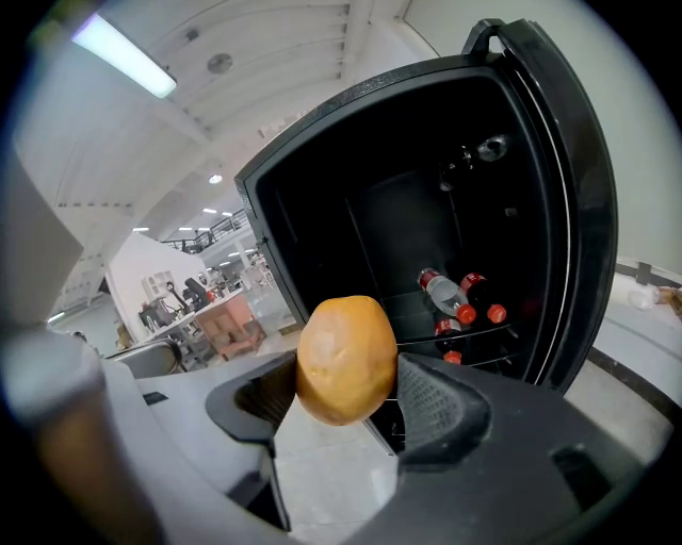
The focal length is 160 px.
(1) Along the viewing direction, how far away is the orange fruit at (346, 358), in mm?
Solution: 75
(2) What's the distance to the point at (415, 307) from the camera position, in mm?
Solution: 473
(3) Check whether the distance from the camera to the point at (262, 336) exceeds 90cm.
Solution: Yes
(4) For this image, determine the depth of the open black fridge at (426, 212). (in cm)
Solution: 40.2
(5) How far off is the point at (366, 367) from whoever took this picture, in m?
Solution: 0.075
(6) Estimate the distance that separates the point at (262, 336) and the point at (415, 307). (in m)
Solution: 2.412
